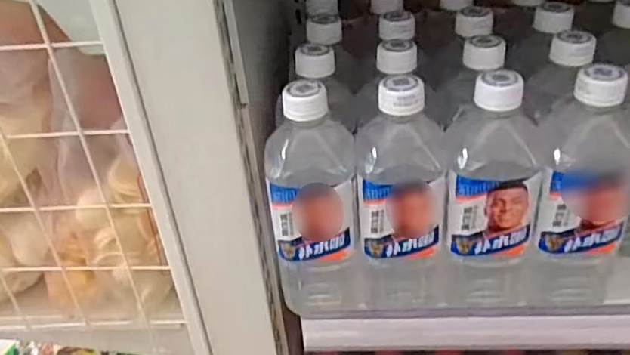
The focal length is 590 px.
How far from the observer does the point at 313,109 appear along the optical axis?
0.399 metres

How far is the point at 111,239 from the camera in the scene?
18.74 inches

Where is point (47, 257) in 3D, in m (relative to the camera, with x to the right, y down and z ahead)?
(-0.222, 0.066, 0.491)

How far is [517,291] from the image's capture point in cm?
47.0

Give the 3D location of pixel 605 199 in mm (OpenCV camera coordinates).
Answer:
(199, 15, 405)

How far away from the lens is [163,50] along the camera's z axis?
0.376 metres

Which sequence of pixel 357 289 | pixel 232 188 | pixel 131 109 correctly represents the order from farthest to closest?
pixel 357 289
pixel 232 188
pixel 131 109

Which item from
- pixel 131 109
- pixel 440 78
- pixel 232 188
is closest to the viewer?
pixel 131 109

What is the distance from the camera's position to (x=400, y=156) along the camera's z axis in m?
0.406

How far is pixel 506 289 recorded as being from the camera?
18.42 inches

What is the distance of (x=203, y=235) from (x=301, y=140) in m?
0.119

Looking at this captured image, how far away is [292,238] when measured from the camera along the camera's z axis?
438 millimetres

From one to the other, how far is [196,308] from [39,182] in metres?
0.165

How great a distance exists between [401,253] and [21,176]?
291 millimetres

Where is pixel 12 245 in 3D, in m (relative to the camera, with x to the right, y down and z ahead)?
(-0.249, 0.056, 0.485)

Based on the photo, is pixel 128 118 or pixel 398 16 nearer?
pixel 128 118

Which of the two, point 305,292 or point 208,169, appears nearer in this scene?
point 208,169

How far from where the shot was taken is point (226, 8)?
378 mm

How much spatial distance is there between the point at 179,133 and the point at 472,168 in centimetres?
20.3

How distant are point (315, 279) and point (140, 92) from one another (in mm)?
201

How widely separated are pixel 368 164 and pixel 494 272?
0.458ft

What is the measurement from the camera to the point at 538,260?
452 mm

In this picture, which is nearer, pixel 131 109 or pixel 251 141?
pixel 131 109
